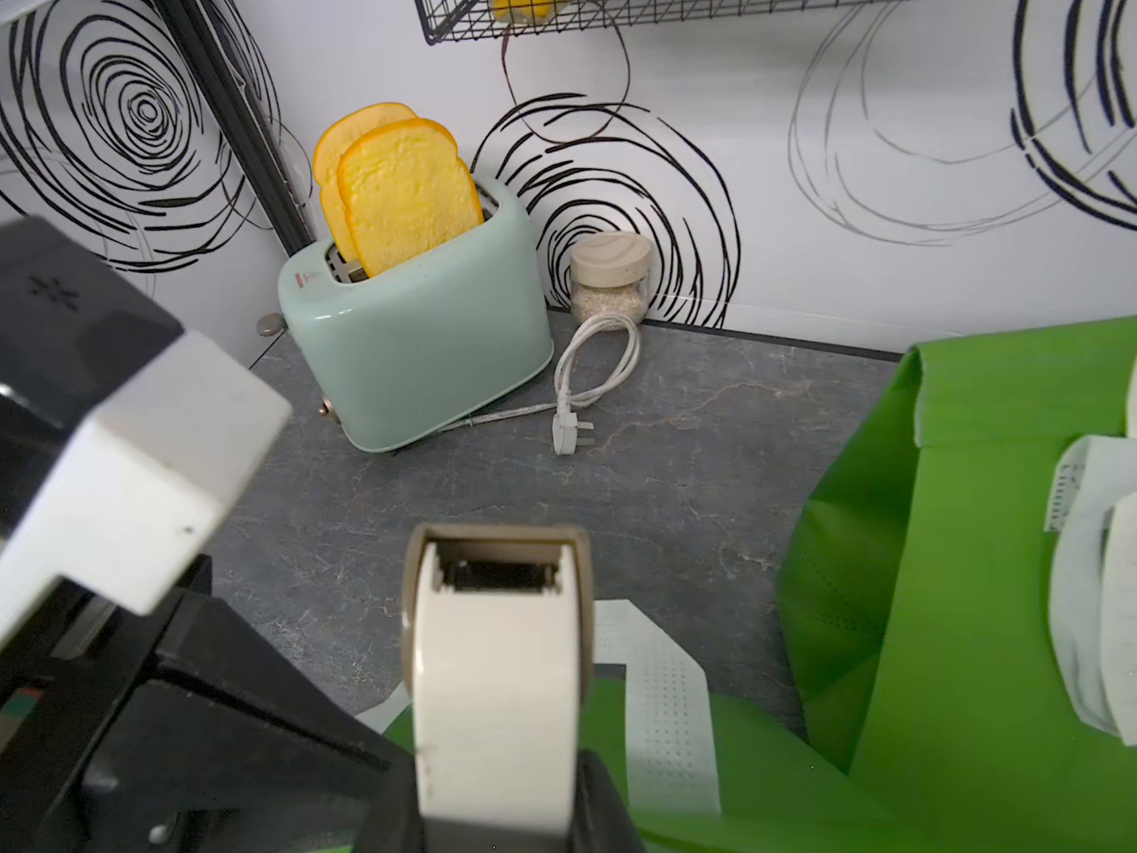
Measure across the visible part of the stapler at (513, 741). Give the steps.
True size ≈ 2.2 cm
Opposite edges: (412, 741), (578, 741)
Size in the image = 578 − 412 = 166 px
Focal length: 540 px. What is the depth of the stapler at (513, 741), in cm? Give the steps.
Depth = focal length × true size / size in the image = 540 × 2.2 / 166 = 7.2 cm
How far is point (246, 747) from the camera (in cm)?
12.1
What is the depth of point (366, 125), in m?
0.430
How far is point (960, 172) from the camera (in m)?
0.401
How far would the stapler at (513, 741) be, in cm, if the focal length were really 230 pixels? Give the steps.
Depth = focal length × true size / size in the image = 230 × 2.2 / 166 = 3.0 cm
